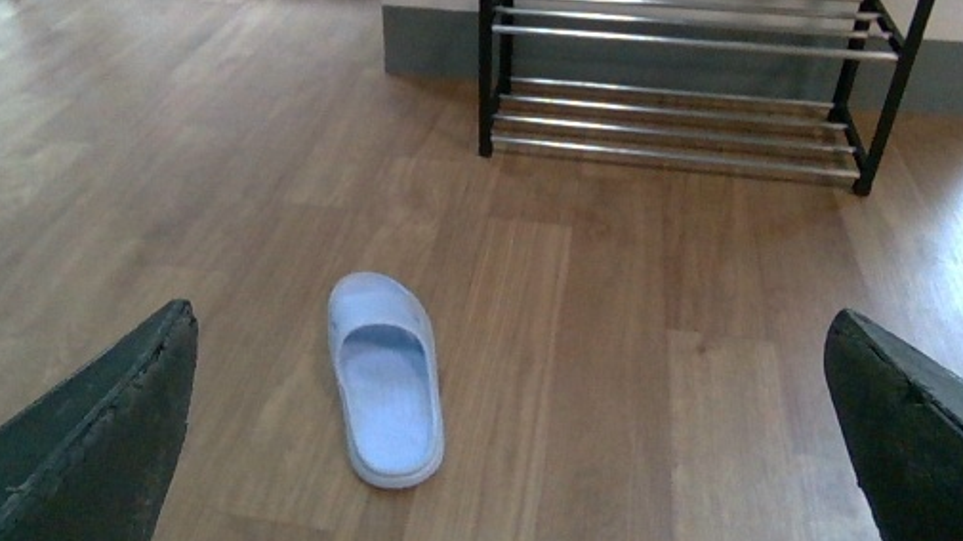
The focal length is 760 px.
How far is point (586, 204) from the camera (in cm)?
99.8
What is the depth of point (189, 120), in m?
1.175
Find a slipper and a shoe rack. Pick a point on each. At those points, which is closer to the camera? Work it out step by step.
Slipper: pixel (380, 330), depth ~ 78.4 cm
Shoe rack: pixel (595, 119), depth ~ 118.4 cm
Compare the depths: 78.4 < 118.4
Answer: slipper
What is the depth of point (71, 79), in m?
1.295
